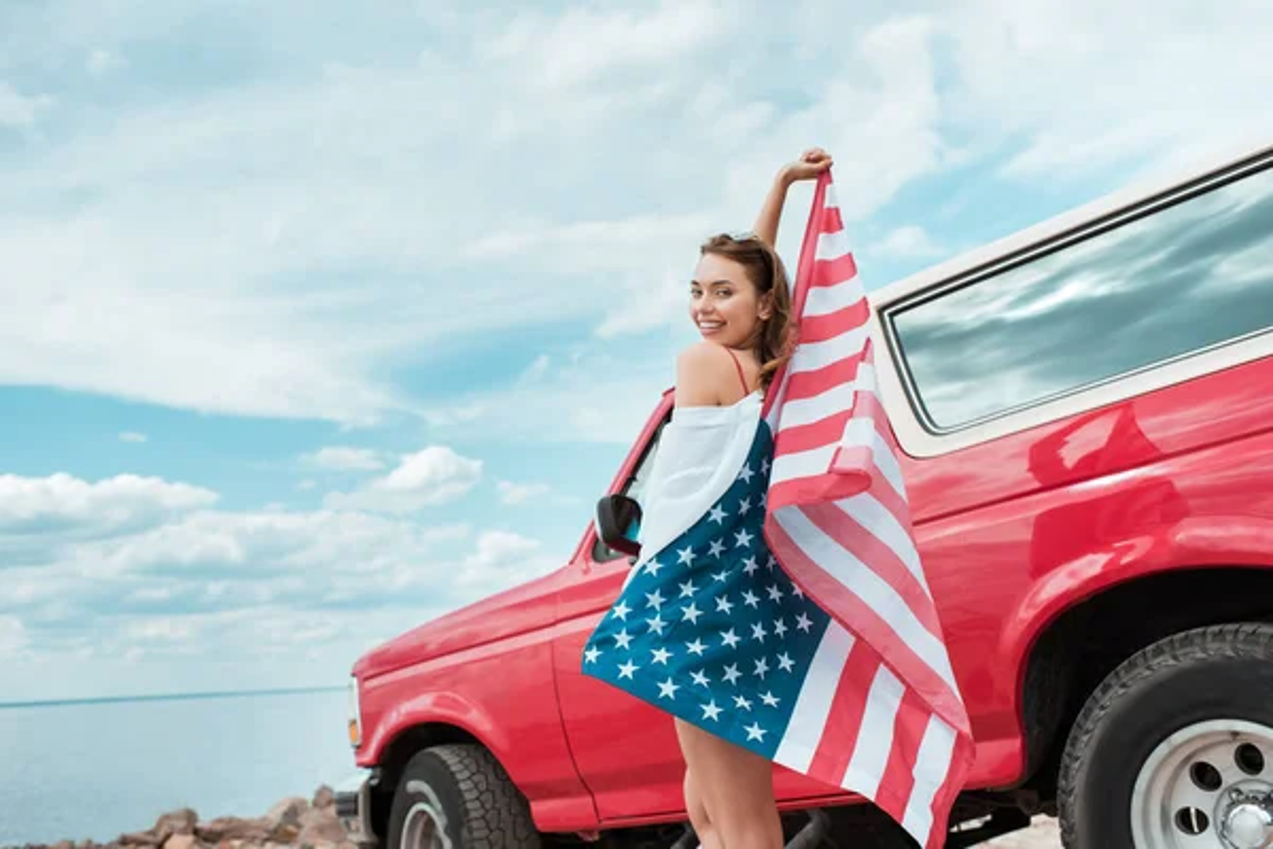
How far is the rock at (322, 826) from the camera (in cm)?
1005.5
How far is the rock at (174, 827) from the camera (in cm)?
1035.5
